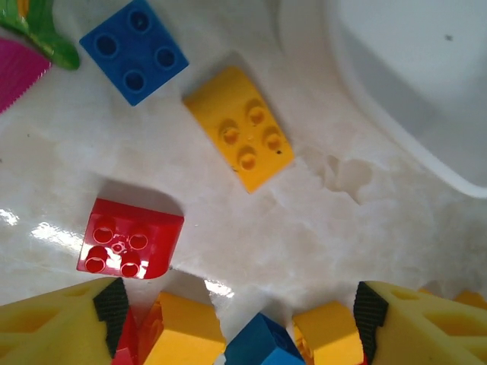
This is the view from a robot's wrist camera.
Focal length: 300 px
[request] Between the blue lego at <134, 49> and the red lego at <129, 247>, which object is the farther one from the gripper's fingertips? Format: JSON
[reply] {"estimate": "blue lego"}
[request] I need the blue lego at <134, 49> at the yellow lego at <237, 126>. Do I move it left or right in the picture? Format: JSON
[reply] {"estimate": "right"}
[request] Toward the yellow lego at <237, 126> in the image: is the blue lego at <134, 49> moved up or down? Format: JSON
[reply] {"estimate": "down"}
